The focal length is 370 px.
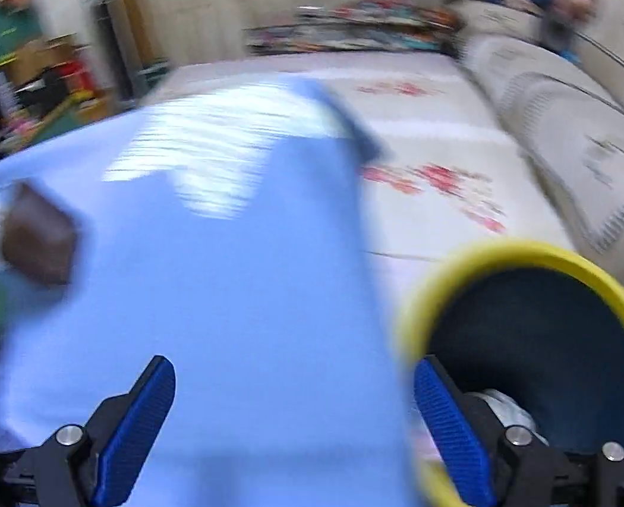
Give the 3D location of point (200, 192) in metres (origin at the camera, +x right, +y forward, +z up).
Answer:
(-0.080, 0.254, 0.044)

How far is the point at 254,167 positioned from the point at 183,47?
2679 millimetres

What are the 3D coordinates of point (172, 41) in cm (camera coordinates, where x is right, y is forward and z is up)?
(-101.5, 225.3, 160.1)

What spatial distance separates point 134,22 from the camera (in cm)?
196.9

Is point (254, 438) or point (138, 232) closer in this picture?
point (254, 438)

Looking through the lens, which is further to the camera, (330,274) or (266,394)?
(330,274)

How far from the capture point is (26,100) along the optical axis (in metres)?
1.39

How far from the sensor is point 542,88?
3.236 feet

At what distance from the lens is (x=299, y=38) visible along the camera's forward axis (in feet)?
6.79

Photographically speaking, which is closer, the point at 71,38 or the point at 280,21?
the point at 71,38

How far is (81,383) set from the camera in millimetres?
161

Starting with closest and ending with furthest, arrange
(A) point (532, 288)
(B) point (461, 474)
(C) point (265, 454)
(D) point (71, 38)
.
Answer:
(B) point (461, 474), (C) point (265, 454), (A) point (532, 288), (D) point (71, 38)

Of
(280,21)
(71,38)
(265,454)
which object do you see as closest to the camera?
(265,454)

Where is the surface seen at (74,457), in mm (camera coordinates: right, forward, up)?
(-52, 58, -45)

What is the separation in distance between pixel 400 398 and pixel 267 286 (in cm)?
9.2

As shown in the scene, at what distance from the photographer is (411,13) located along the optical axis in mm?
1950

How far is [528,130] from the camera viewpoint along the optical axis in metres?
1.03

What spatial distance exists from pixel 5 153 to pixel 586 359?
2.04 m

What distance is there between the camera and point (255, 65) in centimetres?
197.8

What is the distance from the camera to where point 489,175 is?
3.544ft

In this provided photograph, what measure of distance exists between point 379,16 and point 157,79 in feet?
5.12

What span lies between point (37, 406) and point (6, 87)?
205.5 cm

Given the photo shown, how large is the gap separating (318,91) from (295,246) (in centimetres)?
18.4
